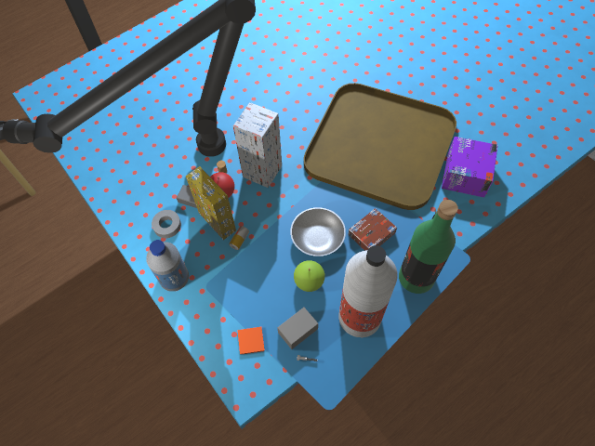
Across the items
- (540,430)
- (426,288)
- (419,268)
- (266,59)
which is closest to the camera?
(419,268)

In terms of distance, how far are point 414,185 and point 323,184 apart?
0.698 feet

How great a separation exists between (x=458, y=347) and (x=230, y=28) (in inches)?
54.14

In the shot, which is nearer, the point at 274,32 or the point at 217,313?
the point at 217,313

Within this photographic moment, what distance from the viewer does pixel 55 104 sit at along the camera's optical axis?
143.9 centimetres

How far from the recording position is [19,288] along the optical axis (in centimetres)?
203.3

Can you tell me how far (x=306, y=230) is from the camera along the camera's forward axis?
123.9 cm

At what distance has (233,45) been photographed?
1062 millimetres

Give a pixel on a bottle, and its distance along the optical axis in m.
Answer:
[429, 250], 0.999 m

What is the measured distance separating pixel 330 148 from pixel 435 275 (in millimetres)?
431

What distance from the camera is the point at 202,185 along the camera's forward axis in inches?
44.04

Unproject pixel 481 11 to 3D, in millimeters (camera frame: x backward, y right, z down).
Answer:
(-1567, 517, -597)

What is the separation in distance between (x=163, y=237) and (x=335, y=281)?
0.406 meters

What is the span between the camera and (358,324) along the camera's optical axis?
1.054 meters

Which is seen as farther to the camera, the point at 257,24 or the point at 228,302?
the point at 257,24

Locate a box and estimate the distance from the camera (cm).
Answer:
(297, 328), 109.7 cm

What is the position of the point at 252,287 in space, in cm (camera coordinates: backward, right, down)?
(-117.9, -9.8, 14.1)

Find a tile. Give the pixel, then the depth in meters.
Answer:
(250, 340), 1.117 meters

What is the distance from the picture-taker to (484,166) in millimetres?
1235

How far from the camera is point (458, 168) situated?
1.234m
